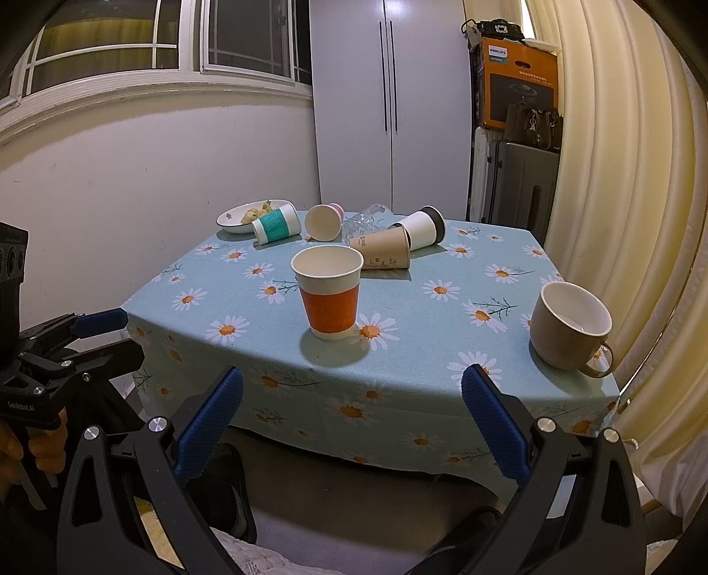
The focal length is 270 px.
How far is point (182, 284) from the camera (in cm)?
43.7
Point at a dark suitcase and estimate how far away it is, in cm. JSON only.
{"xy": [522, 174], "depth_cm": 96.4}
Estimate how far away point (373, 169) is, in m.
1.63
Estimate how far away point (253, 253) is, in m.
0.52
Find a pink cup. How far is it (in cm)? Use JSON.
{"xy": [323, 220], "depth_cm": 52.5}
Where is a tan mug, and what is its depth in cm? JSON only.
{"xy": [571, 310], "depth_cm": 25.7}
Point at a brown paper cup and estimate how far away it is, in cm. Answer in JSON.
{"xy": [384, 250], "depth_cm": 40.0}
